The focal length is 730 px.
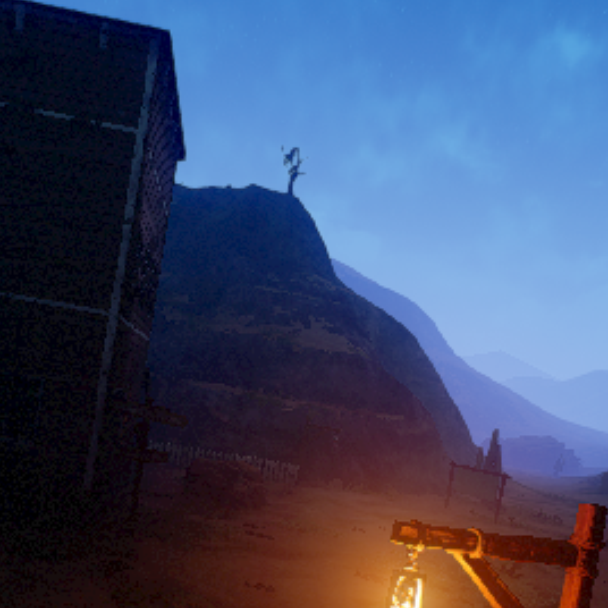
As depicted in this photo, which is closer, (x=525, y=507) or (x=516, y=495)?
(x=525, y=507)

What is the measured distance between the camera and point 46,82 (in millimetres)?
16632

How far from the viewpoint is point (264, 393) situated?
124ft

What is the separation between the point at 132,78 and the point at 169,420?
24.6ft

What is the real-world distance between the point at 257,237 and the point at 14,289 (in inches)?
1766

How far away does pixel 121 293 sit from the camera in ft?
53.7

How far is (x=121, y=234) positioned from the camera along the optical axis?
16.4 metres

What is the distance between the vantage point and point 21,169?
16.4 metres

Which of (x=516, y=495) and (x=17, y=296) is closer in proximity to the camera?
(x=17, y=296)

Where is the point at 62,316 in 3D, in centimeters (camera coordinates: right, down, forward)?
(-534, 33, 1605)

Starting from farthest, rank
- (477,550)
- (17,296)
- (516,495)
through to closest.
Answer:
(516,495), (17,296), (477,550)

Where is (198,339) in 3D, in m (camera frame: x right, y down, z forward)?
(-5.92, 2.11, 40.77)

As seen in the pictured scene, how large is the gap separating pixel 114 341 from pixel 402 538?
12597 mm

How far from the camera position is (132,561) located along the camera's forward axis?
13852 mm

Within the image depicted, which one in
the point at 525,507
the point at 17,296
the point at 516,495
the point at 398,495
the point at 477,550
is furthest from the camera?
the point at 516,495

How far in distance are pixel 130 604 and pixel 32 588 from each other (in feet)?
5.39

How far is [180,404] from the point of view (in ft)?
112

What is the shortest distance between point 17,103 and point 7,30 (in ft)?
4.95

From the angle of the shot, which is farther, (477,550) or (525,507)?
(525,507)

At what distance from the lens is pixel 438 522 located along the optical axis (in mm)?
27692

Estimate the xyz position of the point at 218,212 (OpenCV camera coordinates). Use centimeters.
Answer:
(-704, -712, 6178)

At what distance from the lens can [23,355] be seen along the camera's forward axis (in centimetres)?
1583

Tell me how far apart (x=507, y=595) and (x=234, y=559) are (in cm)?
1124
